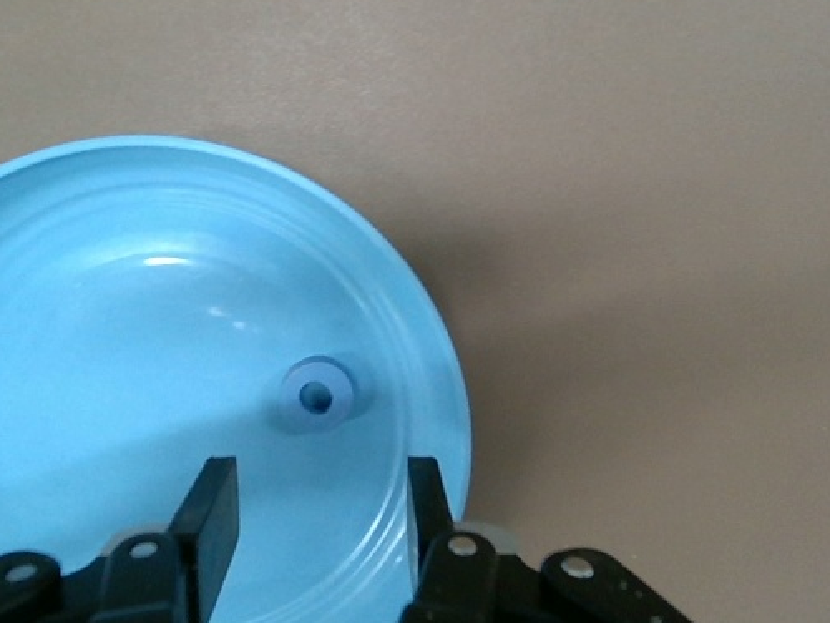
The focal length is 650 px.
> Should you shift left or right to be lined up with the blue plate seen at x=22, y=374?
left
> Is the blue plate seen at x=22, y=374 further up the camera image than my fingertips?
yes
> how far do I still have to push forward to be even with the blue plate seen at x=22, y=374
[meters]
0.049
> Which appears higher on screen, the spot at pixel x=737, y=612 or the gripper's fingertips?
the gripper's fingertips
